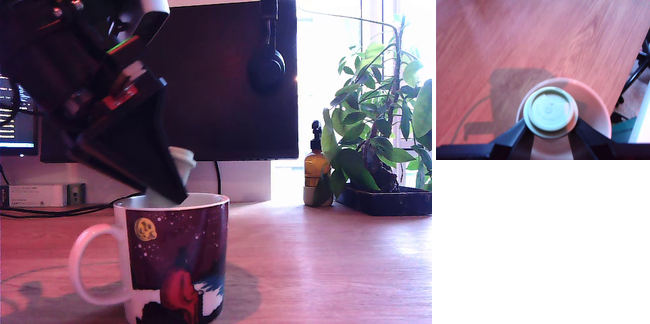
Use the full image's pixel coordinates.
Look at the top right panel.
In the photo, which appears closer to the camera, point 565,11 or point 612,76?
point 612,76

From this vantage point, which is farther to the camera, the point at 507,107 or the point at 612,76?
the point at 612,76

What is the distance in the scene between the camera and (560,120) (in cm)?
9.2

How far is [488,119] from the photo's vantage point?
0.204 meters

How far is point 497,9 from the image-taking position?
10.38 inches

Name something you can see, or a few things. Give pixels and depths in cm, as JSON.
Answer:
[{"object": "coffee capsule", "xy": [549, 108], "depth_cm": 9.8}]

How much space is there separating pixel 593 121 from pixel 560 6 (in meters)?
0.217

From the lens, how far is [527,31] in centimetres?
25.3

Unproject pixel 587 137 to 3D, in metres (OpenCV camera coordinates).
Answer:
(0.024, 0.032, 0.084)

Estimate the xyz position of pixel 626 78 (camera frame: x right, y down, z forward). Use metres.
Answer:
(0.127, -0.002, 0.232)

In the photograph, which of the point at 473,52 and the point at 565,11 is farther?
the point at 565,11

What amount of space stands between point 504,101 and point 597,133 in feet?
0.493

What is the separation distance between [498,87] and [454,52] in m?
0.089

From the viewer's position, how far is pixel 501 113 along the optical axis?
0.207 metres

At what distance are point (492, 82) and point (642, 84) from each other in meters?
1.183

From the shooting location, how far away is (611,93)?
0.223m

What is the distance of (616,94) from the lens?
223 millimetres

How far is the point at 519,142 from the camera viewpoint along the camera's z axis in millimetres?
87
